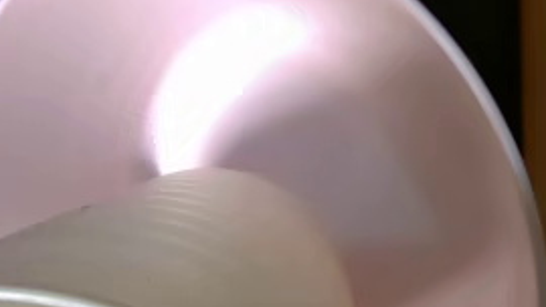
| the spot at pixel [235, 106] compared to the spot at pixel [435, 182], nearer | the spot at pixel [435, 182] |
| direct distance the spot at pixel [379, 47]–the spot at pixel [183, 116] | 4.9 cm |
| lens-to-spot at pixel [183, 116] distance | 15.1 cm |
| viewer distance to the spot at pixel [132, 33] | 13.3 cm |
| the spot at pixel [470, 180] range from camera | 11.9 cm |
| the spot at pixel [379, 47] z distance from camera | 12.5 cm |
